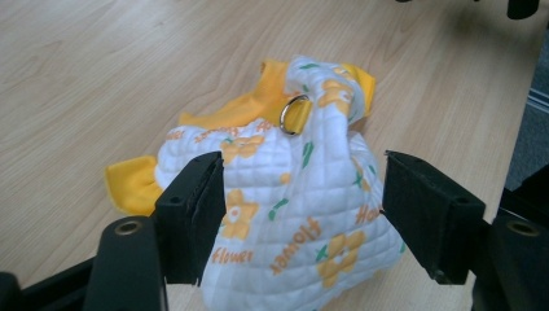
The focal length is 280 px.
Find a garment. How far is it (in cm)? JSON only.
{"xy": [306, 240], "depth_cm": 14.8}
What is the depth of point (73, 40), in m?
0.270
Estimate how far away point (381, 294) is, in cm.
18.7
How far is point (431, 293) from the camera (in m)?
0.188
